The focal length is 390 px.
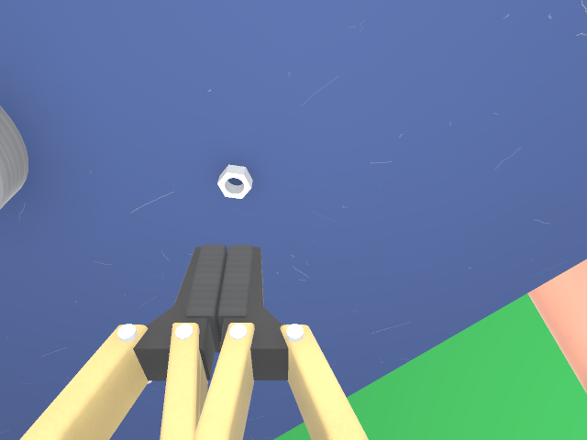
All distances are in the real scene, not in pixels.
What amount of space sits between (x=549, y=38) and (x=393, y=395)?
674 millimetres

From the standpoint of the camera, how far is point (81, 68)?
0.146m

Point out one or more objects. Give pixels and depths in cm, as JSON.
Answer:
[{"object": "nut", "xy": [232, 188], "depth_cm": 17.5}]

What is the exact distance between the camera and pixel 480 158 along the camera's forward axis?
0.167m

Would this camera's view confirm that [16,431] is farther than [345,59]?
Yes

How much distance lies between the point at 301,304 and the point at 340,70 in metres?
0.136

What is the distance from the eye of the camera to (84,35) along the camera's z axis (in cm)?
13.8

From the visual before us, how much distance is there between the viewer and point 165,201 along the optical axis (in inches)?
7.23

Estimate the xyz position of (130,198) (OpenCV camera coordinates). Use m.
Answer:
(-0.076, -0.010, 0.183)

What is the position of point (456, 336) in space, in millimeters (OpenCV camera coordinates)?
(269, 193, 645)

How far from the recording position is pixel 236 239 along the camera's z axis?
198 millimetres

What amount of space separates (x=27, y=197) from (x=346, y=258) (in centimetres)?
15.7

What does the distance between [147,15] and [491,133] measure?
0.453 feet

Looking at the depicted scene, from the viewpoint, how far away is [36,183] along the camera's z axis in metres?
0.178

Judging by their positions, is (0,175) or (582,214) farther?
(582,214)

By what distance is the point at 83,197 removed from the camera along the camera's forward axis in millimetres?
183

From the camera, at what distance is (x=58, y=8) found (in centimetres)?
13.3

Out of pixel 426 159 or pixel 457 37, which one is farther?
pixel 426 159
